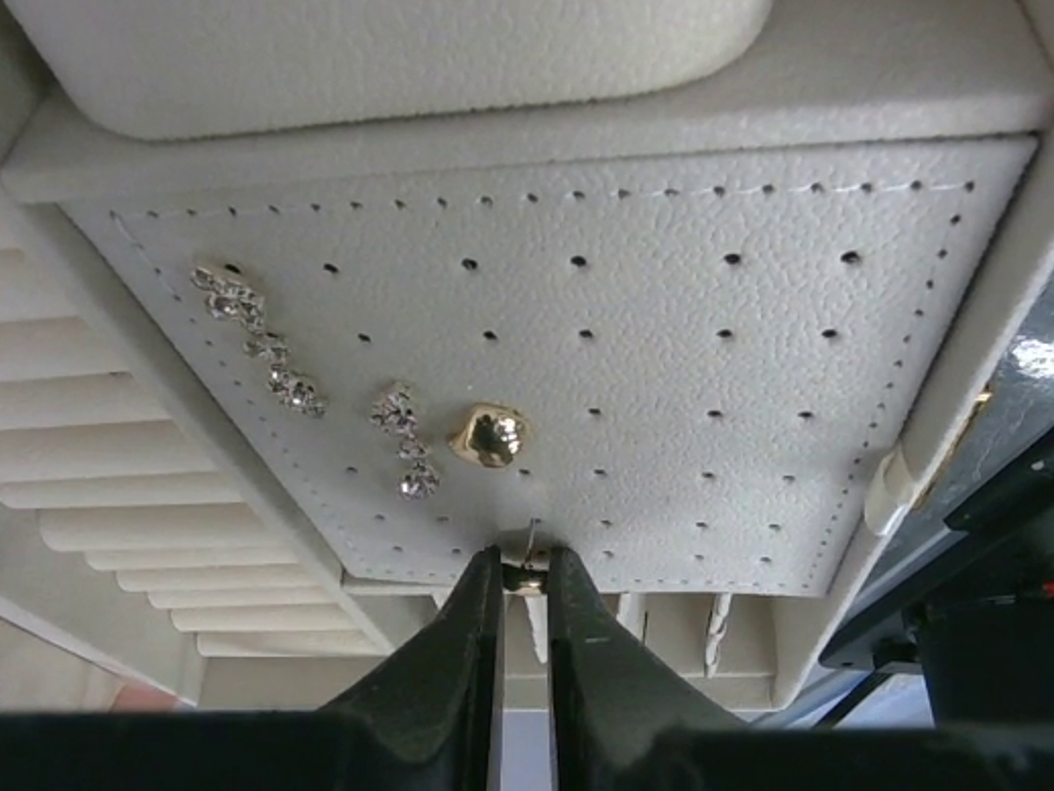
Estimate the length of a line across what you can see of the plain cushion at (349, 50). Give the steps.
Real size ≈ 6.3 cm
Edge pixels: (39, 50), (743, 50)
Apparent size = 743 - 39 = 704 px
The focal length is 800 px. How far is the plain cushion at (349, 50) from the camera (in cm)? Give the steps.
Distance = focal length × real size / apparent size = 800 × 6.3 / 704 = 7.2 cm
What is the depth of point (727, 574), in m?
0.148
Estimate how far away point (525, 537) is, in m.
0.144
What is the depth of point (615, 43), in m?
0.066
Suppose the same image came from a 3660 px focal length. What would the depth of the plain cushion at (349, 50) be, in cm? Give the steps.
Distance = focal length × real size / apparent size = 3660 × 6.3 / 704 = 32.8 cm
